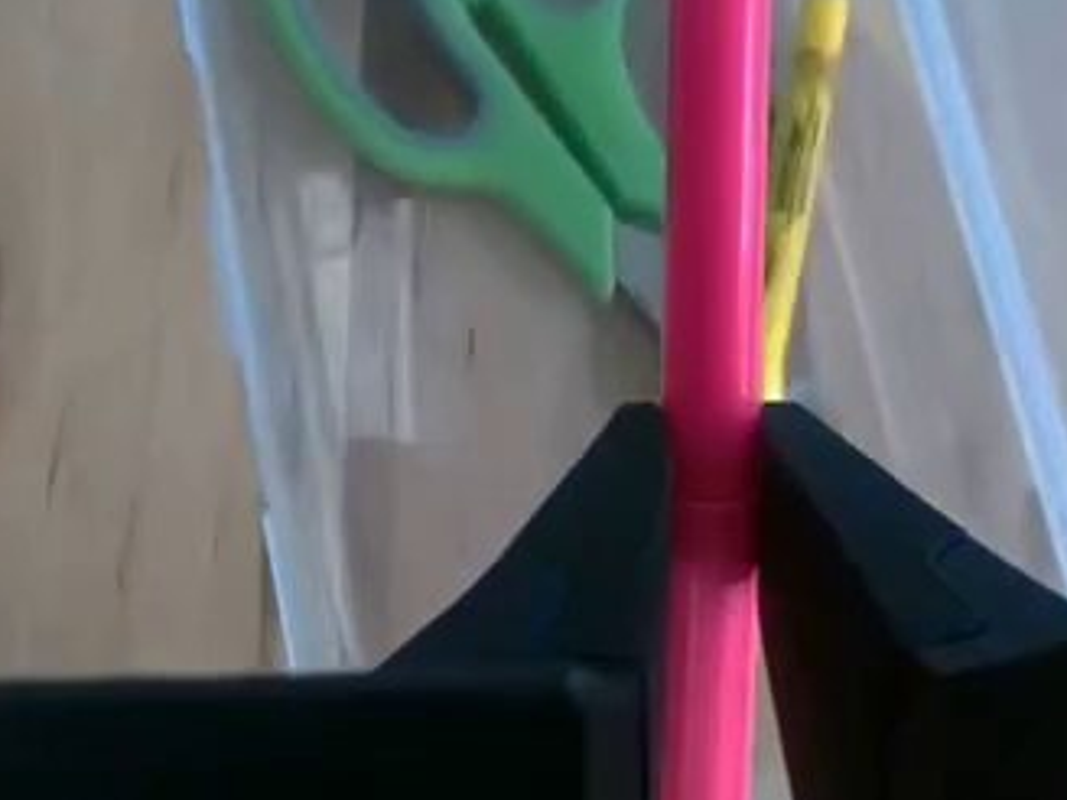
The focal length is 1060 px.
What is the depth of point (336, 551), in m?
0.174
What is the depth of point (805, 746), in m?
0.079
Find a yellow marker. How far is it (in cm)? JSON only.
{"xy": [801, 112], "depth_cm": 21.0}
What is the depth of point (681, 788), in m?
0.083
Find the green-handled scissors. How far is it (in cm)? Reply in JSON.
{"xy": [557, 147], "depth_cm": 19.1}
